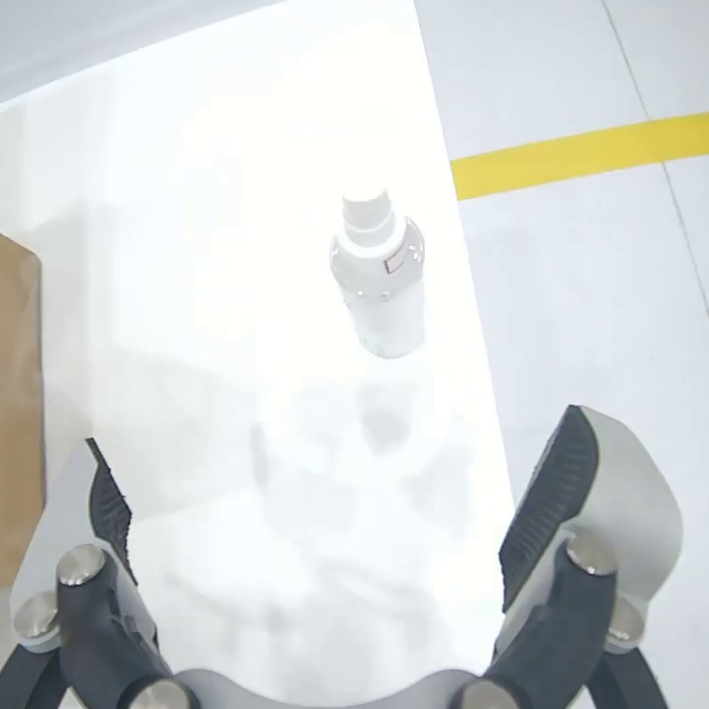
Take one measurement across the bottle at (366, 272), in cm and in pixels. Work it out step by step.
True size ≈ 3.7 cm
Opposite edges: (332, 273), (423, 272)
Size in pixels = √((423 − 332)² + (273 − 272)²) = 91 px
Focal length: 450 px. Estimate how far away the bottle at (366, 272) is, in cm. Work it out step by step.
Depth = focal length × true size / size in pixels = 450 × 3.7 / 91 = 18.3 cm
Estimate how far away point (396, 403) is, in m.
0.27
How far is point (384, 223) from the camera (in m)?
0.15
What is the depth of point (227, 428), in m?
0.28
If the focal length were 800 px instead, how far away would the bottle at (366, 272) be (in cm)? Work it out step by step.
Depth = focal length × true size / size in pixels = 800 × 3.7 / 91 = 32.5 cm
